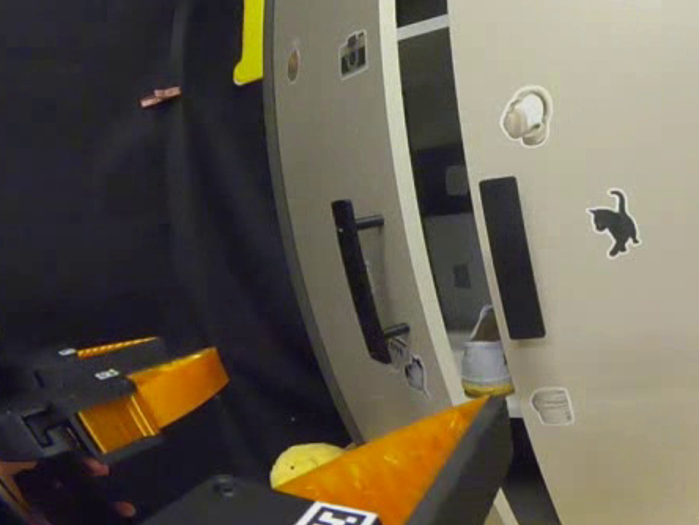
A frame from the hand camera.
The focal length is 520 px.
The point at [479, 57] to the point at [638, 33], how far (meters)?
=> Roughly 0.136 meters
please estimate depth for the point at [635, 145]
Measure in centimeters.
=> Roughly 32.3 centimeters
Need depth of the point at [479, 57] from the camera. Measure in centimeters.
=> Roughly 38.0 centimeters
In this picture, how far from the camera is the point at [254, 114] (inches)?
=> Roughly 43.5 inches
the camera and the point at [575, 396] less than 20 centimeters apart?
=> No
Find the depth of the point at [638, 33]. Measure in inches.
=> Roughly 11.8 inches
